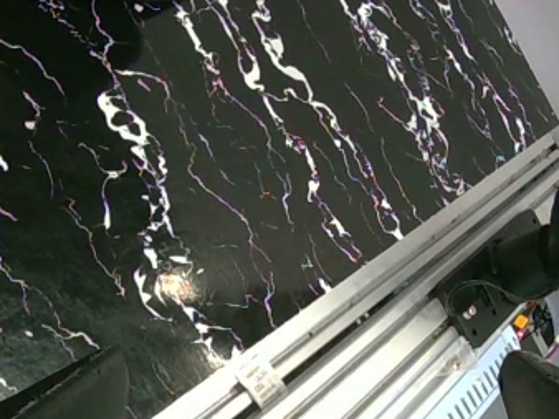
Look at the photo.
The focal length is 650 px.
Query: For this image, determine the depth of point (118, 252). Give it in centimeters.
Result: 42.5 cm.
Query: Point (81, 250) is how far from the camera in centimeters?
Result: 41.3 cm.
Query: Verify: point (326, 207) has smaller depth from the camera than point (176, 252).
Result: No.
